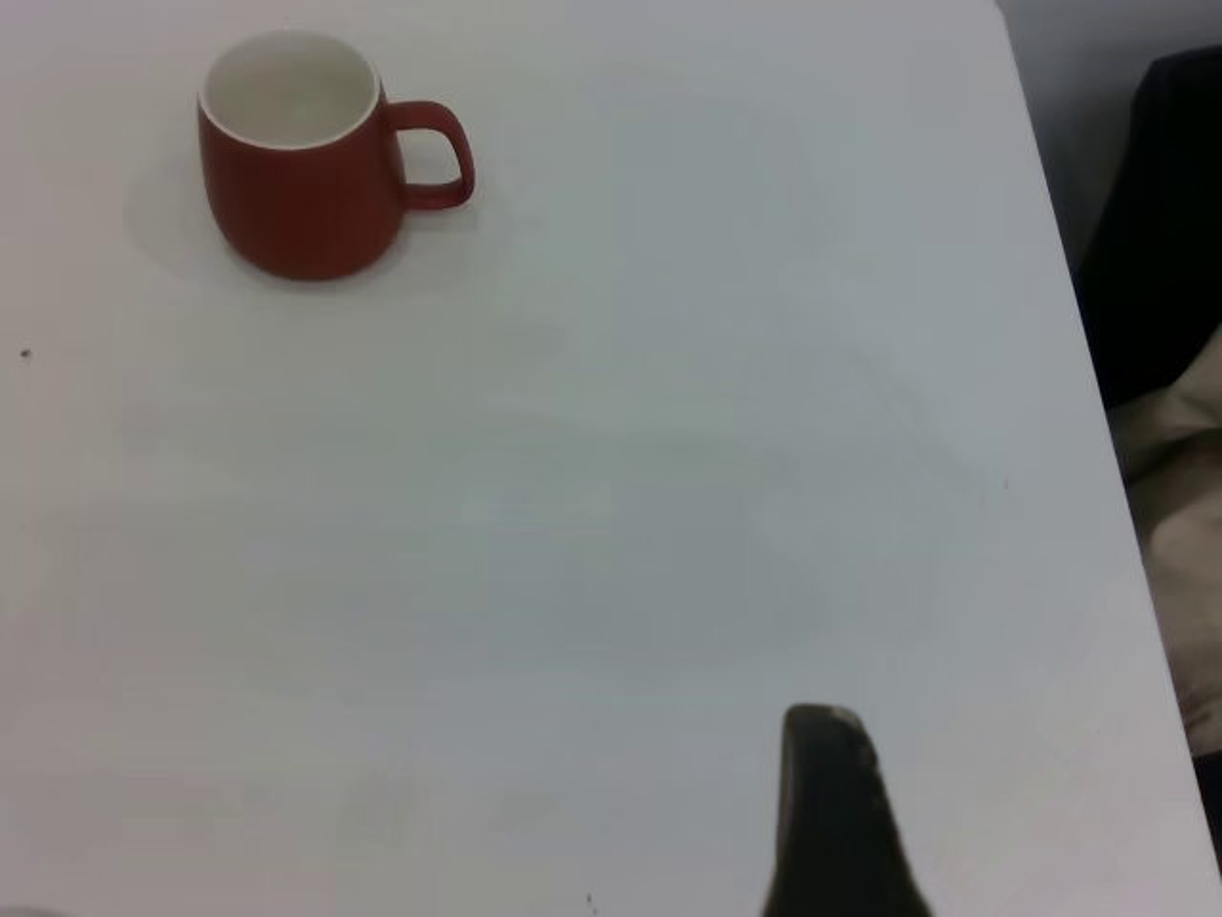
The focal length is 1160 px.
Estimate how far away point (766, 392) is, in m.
0.54
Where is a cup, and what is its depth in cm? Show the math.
Location: (312, 195)
Edge pixels: (213, 213), (386, 100)
Apparent size = √((386 - 213)² + (213 - 100)²) = 207 px
Physical size ≈ 9.5 cm
Distance = focal length × physical size / apparent size = 1160 × 9.5 / 207 = 53.2 cm
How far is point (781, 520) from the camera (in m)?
0.51
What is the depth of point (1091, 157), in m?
0.91
